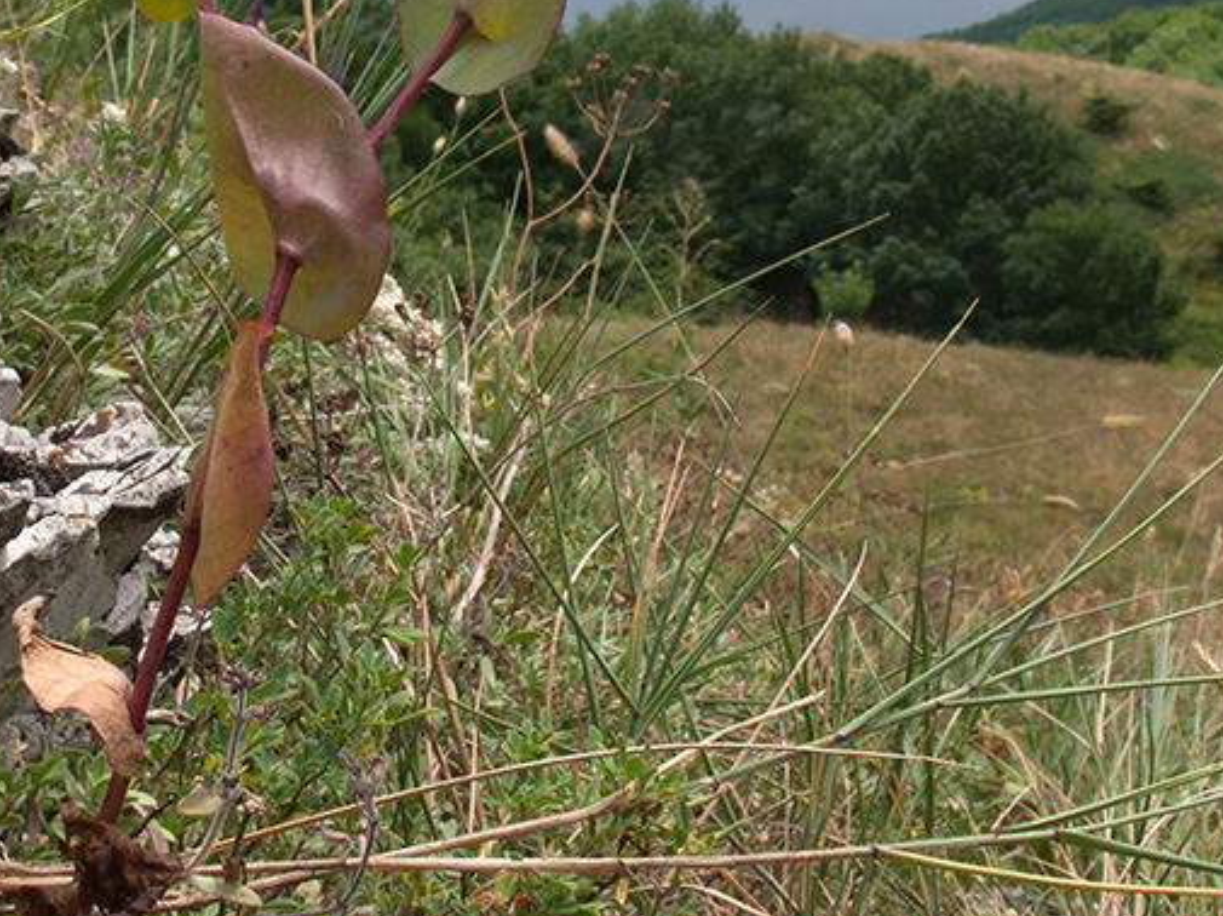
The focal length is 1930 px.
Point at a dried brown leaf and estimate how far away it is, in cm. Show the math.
Position in the image: (78, 687)
Edge pixels: (15, 609), (139, 762)
Size in pixels = √((139 - 15)² + (762 - 609)²) = 197 px
True size ≈ 2.7 cm
Depth = focal length × true size / size in pixels = 1930 × 2.7 / 197 = 26.5 cm
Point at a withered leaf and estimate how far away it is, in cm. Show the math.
Position in the image: (233, 468)
Edge pixels: (207, 604), (255, 321)
Size in pixels = √((255 - 207)² + (604 - 321)²) = 287 px
True size ≈ 3.8 cm
Depth = focal length × true size / size in pixels = 1930 × 3.8 / 287 = 25.6 cm
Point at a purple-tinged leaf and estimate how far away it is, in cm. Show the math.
Position in the image: (291, 180)
Edge pixels: (228, 18), (347, 330)
Size in pixels = √((347 - 228)² + (330 - 18)²) = 334 px
True size ≈ 4.5 cm
Depth = focal length × true size / size in pixels = 1930 × 4.5 / 334 = 26.0 cm
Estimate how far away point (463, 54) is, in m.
0.275
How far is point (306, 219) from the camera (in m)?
0.258
